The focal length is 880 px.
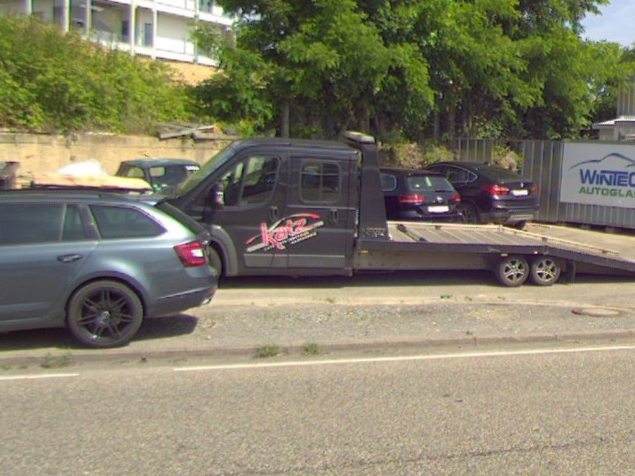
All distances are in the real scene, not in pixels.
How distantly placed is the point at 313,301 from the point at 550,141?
1251cm

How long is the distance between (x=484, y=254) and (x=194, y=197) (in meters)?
4.55

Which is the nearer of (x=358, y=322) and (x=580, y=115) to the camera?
(x=358, y=322)

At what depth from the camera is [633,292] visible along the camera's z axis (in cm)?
1277

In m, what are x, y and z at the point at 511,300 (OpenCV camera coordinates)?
(2.62, 0.82, 11.74)

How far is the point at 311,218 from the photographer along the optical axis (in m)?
13.2

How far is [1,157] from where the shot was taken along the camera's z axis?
15.5 meters

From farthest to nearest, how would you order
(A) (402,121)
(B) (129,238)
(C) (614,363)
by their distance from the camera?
(A) (402,121), (B) (129,238), (C) (614,363)

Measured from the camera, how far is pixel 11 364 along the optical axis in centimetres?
868

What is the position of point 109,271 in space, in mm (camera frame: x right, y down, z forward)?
(-1965, 313, 9413)

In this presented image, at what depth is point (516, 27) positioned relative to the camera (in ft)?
88.8

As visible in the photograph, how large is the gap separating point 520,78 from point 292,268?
13.4m

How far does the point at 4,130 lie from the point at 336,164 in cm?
801

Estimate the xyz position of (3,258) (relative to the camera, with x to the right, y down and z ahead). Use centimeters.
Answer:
(-286, 18, 924)

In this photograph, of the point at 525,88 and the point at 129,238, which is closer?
the point at 129,238

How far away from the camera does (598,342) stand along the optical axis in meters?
9.37

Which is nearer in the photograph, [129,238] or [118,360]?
[118,360]

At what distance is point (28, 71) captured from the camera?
19.6 m

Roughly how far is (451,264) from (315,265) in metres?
2.87

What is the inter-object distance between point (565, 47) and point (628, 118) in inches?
160

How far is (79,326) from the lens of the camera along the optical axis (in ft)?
31.4

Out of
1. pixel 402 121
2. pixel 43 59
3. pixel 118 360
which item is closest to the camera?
pixel 118 360

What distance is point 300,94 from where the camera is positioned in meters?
22.7
